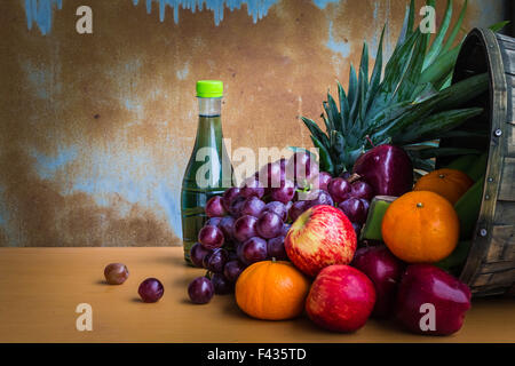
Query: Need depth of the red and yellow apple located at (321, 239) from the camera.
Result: about 31.9in
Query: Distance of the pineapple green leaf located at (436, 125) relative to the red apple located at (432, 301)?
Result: about 9.2in
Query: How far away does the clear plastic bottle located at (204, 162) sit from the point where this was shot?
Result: about 40.1in
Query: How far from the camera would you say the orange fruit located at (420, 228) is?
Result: about 31.1in
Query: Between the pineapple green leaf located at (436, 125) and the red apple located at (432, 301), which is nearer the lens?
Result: the red apple
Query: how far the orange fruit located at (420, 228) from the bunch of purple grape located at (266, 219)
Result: about 6.3in
